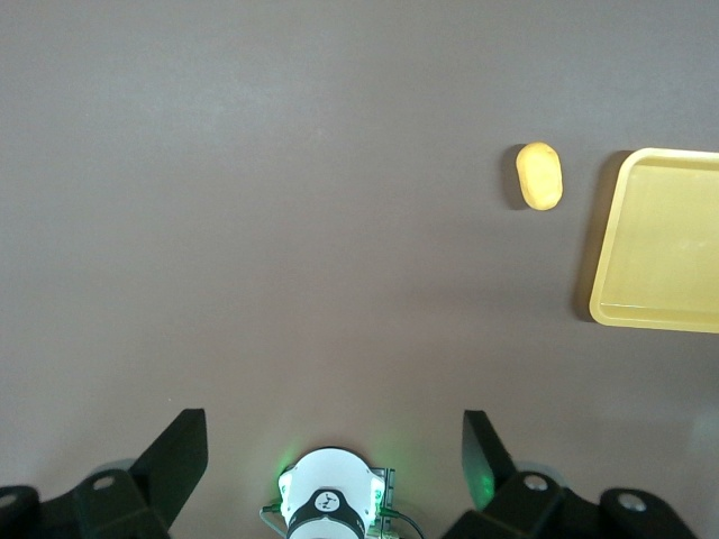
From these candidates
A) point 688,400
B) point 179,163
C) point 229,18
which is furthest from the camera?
point 688,400

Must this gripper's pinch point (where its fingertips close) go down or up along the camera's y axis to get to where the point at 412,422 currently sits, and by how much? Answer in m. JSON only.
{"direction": "down", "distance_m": 0.184}

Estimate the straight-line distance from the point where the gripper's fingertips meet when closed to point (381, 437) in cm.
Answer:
60.5

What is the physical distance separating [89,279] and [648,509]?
0.758 m

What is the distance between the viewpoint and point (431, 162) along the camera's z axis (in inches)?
24.46

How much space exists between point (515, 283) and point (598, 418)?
275mm

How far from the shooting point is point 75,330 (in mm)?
695

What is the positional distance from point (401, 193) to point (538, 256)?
22.6 cm

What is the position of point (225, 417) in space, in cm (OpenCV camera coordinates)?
(-23.1, 24.0, 72.9)

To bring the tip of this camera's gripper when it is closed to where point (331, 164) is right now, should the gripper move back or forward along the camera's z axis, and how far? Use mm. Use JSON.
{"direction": "forward", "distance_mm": 456}

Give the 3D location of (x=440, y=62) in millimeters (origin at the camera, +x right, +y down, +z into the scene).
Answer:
(105, -286, 585)

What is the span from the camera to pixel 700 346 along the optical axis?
67.2cm

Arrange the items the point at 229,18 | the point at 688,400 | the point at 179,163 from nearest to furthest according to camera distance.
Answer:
the point at 229,18 → the point at 179,163 → the point at 688,400

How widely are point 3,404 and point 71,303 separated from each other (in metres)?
0.236

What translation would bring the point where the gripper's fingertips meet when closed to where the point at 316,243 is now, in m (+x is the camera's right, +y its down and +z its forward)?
(-0.059, -0.109, 0.486)

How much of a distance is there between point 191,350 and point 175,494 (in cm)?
61.5

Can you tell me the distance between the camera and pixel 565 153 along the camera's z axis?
61.7cm

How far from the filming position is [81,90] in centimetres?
60.0

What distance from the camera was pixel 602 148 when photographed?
0.615m

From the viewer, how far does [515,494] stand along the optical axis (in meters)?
0.101

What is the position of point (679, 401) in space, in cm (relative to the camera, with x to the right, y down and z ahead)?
(51.0, 20.5, 69.6)

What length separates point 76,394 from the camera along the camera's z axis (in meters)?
0.725

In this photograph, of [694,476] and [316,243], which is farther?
[694,476]

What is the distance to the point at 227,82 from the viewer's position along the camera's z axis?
0.593m

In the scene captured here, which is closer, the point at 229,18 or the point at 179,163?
the point at 229,18

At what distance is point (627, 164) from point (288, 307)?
1.712ft
